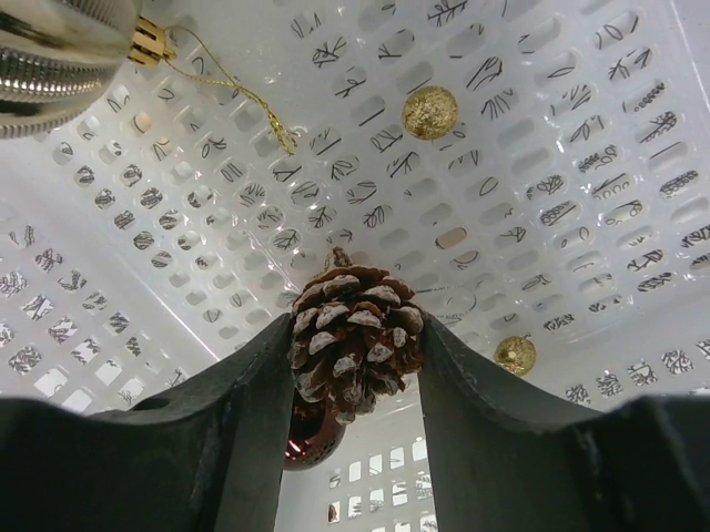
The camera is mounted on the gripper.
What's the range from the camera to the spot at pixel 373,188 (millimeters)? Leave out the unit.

139

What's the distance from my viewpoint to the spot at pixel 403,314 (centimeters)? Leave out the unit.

12.8

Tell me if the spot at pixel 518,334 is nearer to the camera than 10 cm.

no

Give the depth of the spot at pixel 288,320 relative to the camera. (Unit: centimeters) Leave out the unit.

13.5

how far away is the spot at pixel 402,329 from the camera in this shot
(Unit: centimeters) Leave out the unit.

12.6

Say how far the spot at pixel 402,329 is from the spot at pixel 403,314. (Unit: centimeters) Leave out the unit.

0.5

